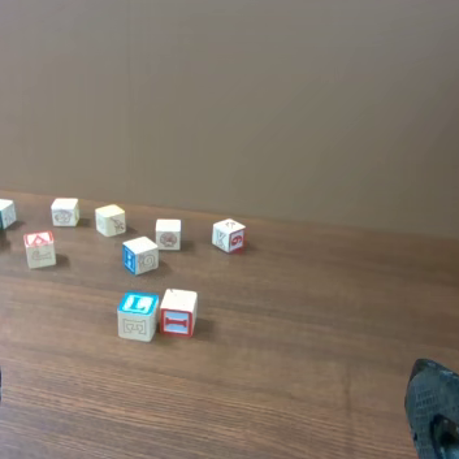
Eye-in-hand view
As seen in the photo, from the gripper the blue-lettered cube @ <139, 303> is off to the left.
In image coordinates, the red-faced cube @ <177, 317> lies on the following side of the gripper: left.
